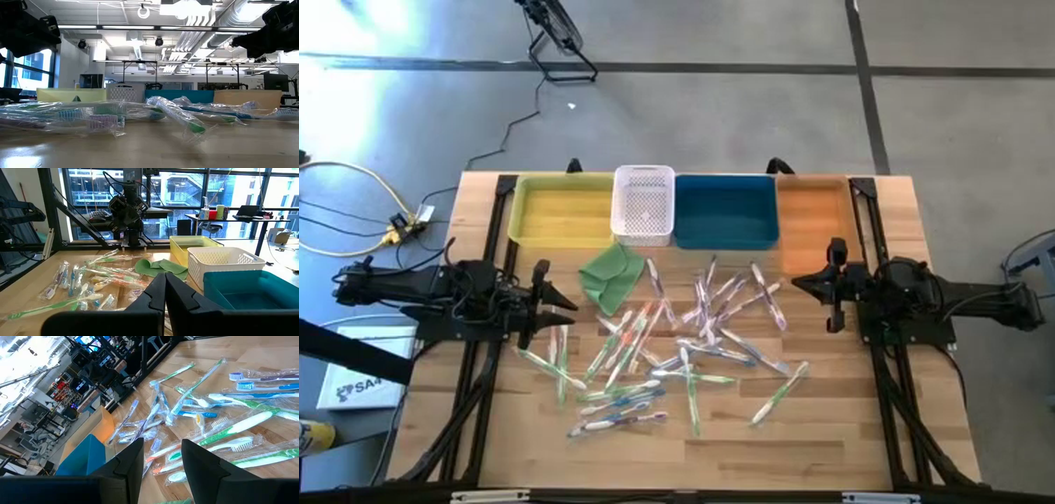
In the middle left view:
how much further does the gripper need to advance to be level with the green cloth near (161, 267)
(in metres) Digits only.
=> 0.391
